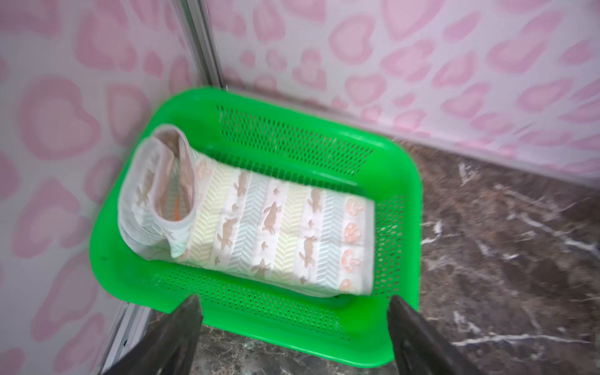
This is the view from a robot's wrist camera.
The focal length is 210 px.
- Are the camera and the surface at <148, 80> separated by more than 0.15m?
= Yes.
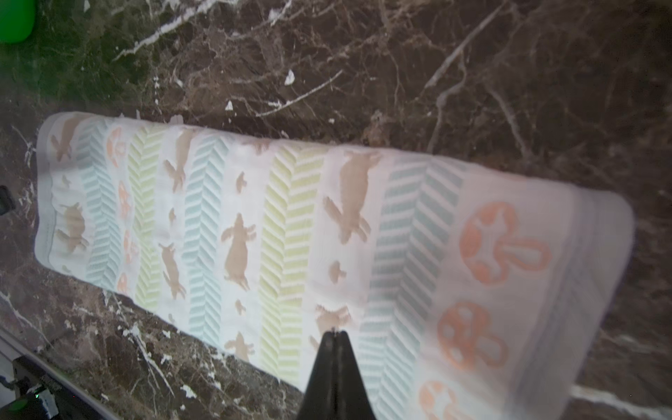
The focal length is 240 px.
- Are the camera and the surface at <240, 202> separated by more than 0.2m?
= No.
